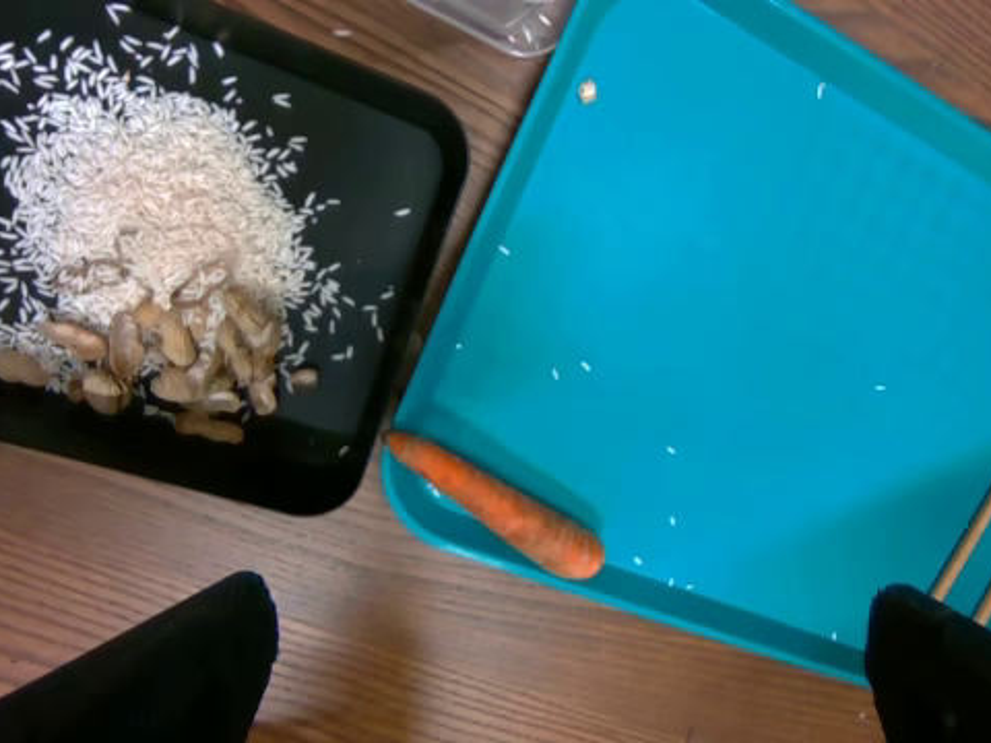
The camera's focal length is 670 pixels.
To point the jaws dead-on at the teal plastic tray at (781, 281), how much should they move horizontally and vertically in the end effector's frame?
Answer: 4.2 inches right, then 1.4 inches down
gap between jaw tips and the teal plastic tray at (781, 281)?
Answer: ~11.1 inches
